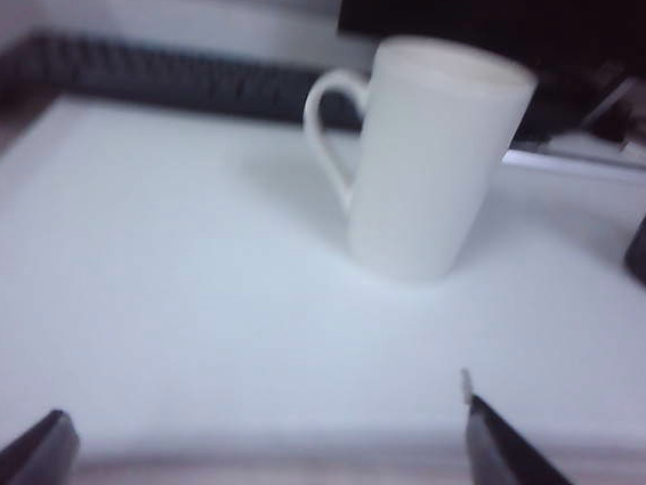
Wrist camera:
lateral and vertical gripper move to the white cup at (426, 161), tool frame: 6.4 centimetres to the right; 2.6 centimetres down
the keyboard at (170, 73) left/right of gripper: Left
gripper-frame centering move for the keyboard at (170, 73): 13.1 centimetres to the left; 4.2 centimetres down
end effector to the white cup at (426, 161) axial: 18.1 centimetres
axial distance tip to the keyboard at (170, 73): 42.1 centimetres
